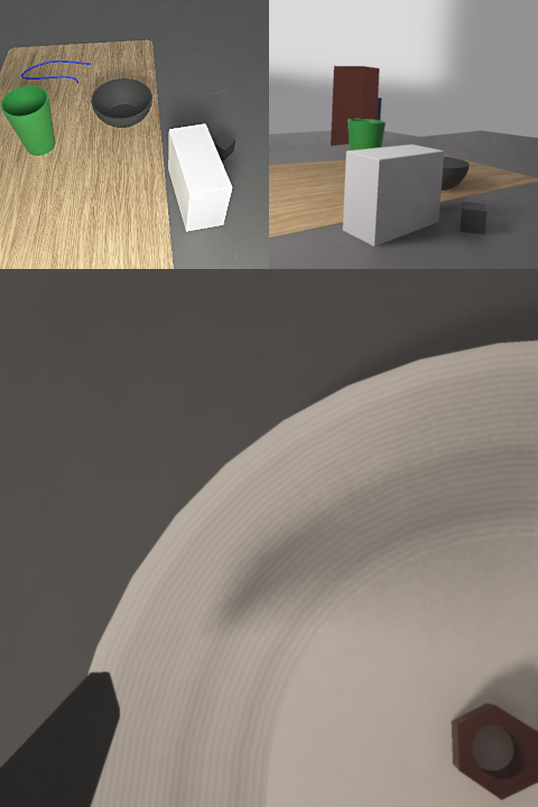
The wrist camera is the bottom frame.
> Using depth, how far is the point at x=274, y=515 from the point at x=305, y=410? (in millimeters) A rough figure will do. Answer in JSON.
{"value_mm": 35}
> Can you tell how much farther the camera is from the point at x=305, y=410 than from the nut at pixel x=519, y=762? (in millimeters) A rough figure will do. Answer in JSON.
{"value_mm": 29}
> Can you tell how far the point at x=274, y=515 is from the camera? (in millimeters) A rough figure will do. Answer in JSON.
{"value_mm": 146}
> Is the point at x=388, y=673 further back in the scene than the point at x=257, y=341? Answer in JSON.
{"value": false}
